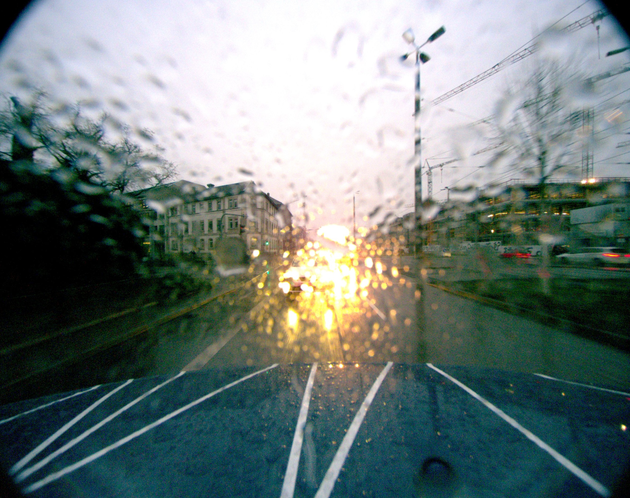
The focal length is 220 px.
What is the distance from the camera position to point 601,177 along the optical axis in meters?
49.7

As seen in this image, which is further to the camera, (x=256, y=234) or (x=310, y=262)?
(x=256, y=234)

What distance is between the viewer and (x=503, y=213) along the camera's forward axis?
178 feet

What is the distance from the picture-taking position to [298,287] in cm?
729

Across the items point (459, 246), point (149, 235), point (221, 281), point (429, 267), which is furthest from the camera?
point (459, 246)

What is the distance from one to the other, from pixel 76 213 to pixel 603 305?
13.3 meters

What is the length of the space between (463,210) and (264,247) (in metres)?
63.0

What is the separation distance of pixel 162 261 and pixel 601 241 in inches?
2581

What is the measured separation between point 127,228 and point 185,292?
8.38 ft

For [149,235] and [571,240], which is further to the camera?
[571,240]

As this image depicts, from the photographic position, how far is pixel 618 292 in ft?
22.5

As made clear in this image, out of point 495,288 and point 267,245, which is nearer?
point 495,288

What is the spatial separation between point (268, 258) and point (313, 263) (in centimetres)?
3327

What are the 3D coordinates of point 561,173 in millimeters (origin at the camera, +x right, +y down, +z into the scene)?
(6487, -2055, 5859)

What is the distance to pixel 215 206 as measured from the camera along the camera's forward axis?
44.0 metres

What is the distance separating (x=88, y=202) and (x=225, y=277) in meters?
9.10

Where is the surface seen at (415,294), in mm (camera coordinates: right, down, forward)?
(3603, 1539, 8016)

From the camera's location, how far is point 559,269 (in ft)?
47.3

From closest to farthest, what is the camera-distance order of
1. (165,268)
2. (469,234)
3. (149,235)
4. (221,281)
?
(149,235), (221,281), (165,268), (469,234)

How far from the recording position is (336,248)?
23.3 m

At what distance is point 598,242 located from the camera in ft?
124

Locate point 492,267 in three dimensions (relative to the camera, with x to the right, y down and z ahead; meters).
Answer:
(12.79, 1.17, 16.04)

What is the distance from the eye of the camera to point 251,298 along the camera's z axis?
806 cm
